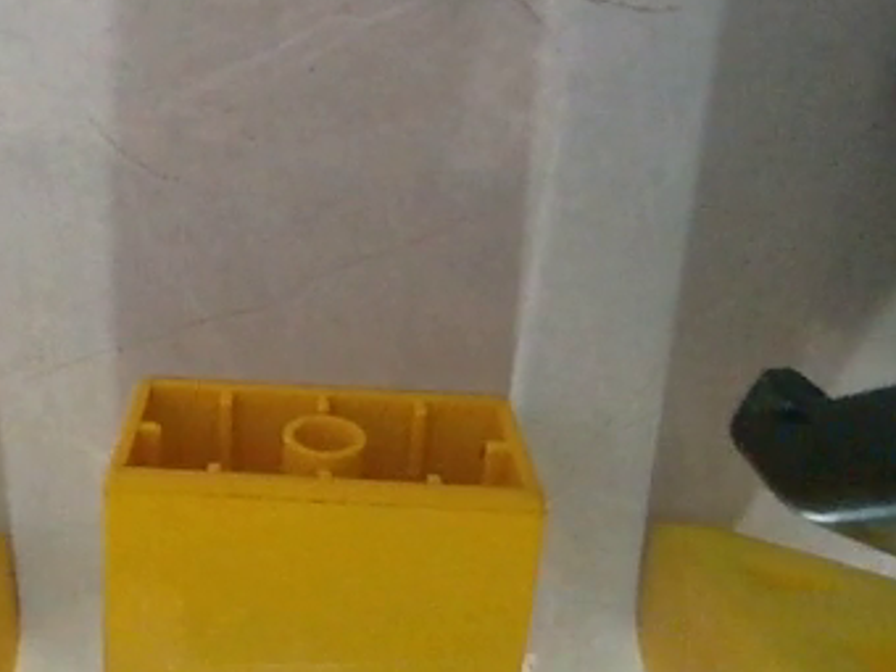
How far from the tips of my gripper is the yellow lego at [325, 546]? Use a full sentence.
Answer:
The distance from the fingertips to the yellow lego at [325, 546] is 2.2 cm.
